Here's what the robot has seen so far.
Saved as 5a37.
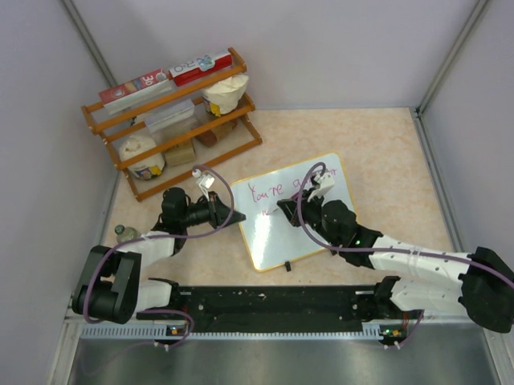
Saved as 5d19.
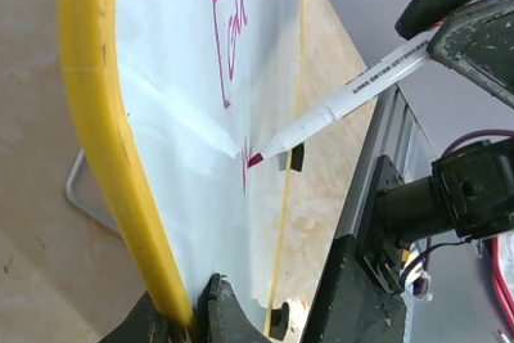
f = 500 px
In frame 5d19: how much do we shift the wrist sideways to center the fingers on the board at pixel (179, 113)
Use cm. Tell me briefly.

Around 0.2 cm left.

